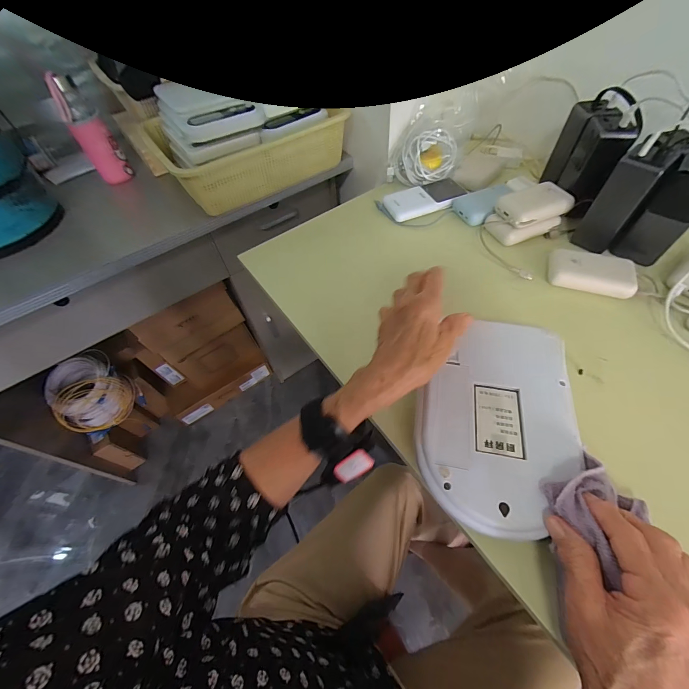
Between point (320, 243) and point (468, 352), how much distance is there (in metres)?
0.32

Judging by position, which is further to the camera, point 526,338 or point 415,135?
point 415,135

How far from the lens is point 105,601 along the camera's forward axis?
0.625ft

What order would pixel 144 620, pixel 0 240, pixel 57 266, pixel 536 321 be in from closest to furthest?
pixel 144 620, pixel 536 321, pixel 0 240, pixel 57 266

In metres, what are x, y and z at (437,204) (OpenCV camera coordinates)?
(0.162, -0.244, 0.552)

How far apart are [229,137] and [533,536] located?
713 millimetres

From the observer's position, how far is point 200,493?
280mm

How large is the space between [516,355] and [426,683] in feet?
1.46

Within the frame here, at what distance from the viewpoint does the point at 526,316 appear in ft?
1.43

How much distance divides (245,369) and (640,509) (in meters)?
1.15

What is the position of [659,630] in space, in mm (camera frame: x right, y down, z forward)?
(187, 171, 189)

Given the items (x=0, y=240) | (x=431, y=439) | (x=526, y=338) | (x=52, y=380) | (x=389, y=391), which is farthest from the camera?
(x=52, y=380)

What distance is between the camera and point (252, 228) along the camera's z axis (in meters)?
0.73

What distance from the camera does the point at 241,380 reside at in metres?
1.21

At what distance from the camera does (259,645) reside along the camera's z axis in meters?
0.24

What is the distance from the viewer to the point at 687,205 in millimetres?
390

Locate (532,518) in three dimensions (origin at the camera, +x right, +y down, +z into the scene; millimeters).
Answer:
(159, 147, 268)

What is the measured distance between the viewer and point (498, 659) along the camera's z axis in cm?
42.9

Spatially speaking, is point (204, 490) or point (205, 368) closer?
point (204, 490)

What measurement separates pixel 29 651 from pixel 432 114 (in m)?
0.78

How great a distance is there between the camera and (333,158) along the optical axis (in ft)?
2.13

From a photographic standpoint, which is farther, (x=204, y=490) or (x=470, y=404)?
(x=470, y=404)

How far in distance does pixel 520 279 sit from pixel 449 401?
252 millimetres
